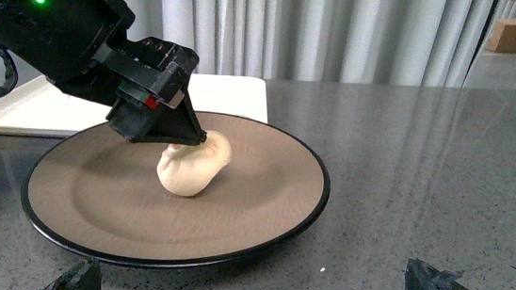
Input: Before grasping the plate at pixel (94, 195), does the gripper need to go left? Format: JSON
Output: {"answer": true}
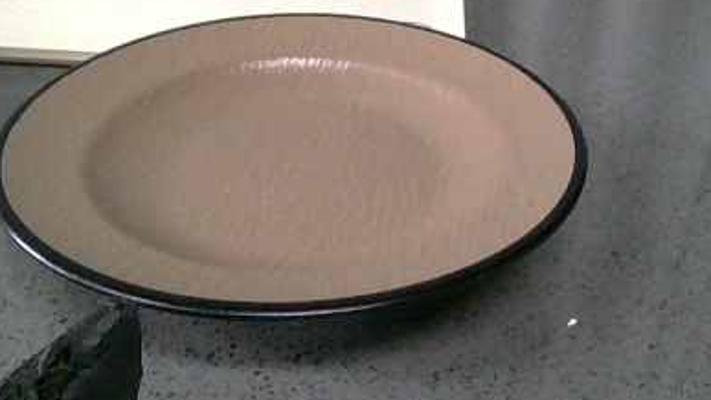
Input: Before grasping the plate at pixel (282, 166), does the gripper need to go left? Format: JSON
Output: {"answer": true}
